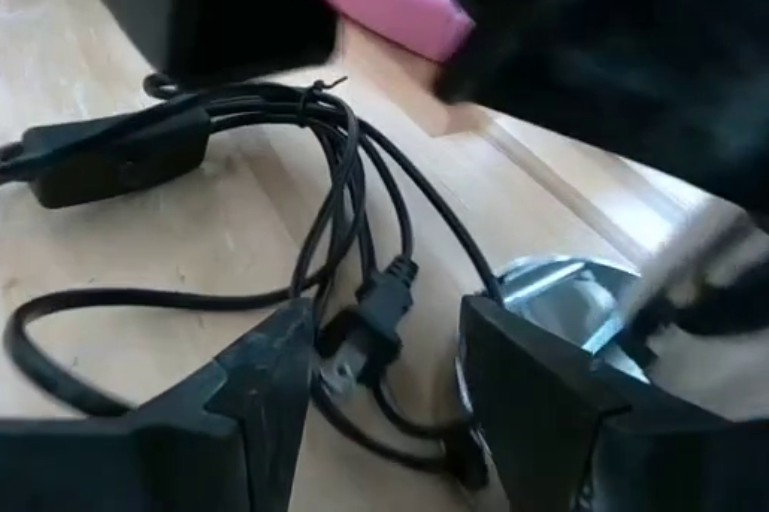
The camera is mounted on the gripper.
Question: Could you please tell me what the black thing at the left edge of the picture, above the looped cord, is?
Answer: It appears to be a black plastic box attached in line with a cord, possibly a switch or adapter.

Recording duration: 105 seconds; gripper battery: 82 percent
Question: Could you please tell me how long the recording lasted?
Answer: The recording lasted 105 seconds.

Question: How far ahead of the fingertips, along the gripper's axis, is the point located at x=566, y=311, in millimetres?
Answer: Counting only the direction the gripper points, the point located at x=566, y=311 is ahead of the jaw tips by 43 millimeters.

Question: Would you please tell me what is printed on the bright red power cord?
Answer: The cord is black, not red.

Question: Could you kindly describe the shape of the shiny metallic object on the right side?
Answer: It has a round, curved rim.

